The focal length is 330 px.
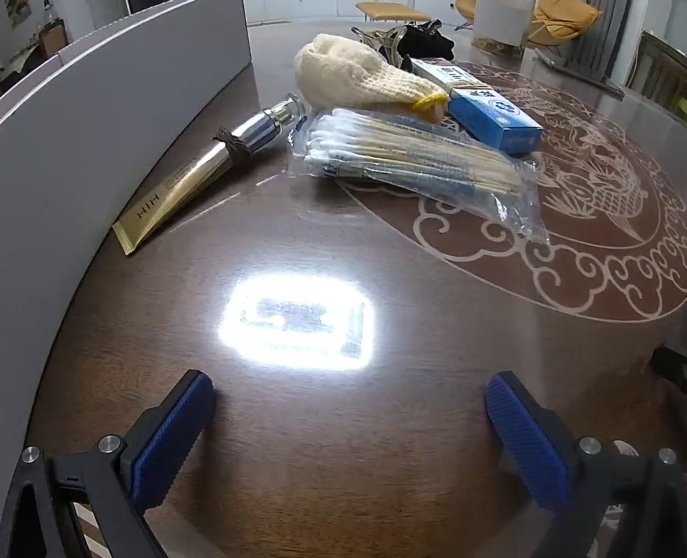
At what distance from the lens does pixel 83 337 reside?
0.414 ft

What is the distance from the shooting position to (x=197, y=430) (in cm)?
9.5

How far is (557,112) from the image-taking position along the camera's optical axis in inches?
9.84

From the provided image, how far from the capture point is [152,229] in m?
0.159

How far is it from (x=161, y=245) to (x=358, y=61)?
0.159 metres

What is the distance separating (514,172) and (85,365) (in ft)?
0.847

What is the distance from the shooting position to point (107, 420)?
105mm

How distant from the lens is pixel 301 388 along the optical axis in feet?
0.383

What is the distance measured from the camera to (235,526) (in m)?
0.087

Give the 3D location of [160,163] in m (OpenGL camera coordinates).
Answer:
(-0.132, 0.083, -0.200)

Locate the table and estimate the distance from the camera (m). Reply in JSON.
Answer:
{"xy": [409, 444], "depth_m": 0.104}

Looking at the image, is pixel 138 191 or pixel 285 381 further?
pixel 138 191

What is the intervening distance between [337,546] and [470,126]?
251 millimetres

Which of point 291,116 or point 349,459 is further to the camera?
point 291,116

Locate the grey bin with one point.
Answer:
[35, 178]

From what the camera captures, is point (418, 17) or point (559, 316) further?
point (418, 17)

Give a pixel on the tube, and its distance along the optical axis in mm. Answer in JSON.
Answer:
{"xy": [195, 178], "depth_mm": 167}

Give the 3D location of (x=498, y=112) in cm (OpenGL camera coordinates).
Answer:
(10.5, 11.3, -18.5)

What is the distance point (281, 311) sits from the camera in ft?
0.442

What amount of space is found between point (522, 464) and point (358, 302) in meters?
0.089
